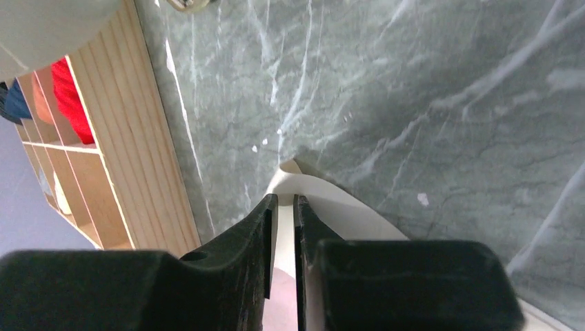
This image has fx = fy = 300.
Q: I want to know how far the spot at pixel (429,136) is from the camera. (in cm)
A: 10.3 cm
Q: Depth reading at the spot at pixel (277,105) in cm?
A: 14.6 cm
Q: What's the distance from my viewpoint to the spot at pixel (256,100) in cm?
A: 15.5 cm
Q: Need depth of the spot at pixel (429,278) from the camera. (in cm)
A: 3.2 cm
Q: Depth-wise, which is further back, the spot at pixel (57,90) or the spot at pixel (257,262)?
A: the spot at pixel (57,90)
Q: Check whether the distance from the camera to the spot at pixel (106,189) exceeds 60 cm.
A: no
